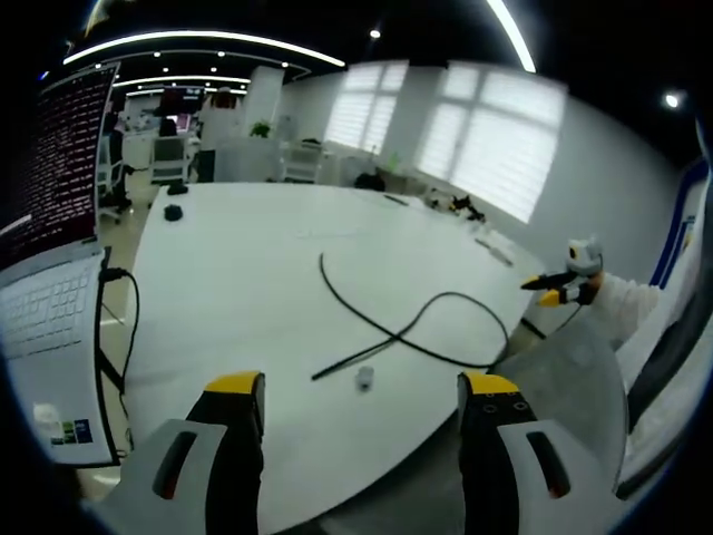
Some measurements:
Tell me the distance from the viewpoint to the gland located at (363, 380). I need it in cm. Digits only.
33
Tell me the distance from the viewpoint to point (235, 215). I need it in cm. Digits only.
67
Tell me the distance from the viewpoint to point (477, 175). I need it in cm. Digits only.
227
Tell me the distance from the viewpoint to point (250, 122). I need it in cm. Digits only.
424
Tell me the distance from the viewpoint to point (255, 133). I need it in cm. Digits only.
290
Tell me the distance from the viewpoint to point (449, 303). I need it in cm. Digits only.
59
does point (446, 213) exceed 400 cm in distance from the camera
No.
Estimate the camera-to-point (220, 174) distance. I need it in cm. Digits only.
111
